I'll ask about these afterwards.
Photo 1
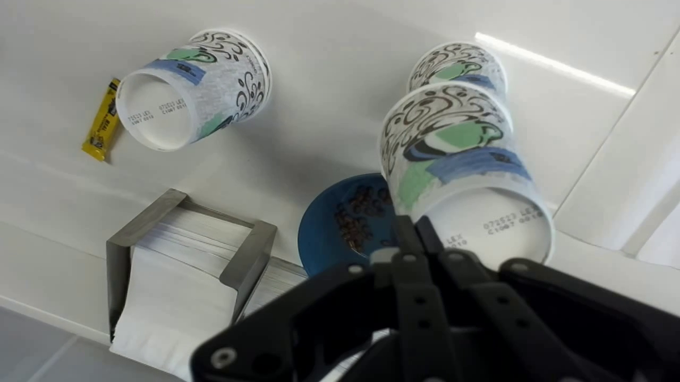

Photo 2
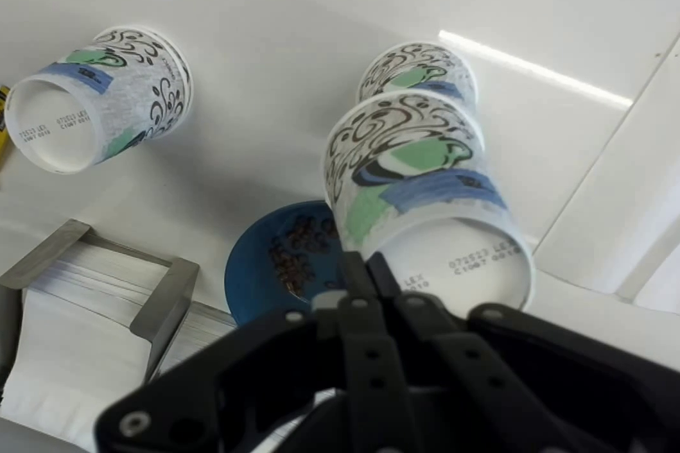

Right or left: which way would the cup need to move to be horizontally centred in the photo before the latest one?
right
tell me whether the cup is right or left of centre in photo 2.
left
